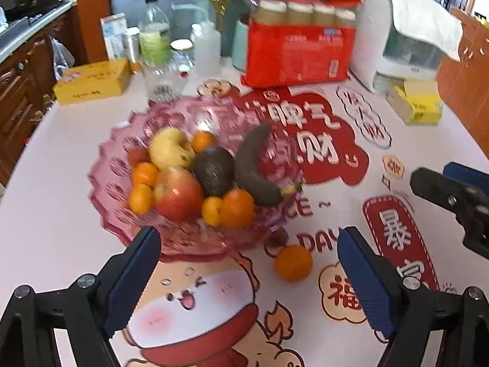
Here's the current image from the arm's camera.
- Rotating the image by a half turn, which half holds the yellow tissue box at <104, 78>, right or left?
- right
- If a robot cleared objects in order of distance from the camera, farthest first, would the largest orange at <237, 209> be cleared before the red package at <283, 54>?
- no
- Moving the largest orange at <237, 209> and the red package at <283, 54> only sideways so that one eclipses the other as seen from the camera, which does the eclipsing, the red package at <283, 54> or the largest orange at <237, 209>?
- the largest orange
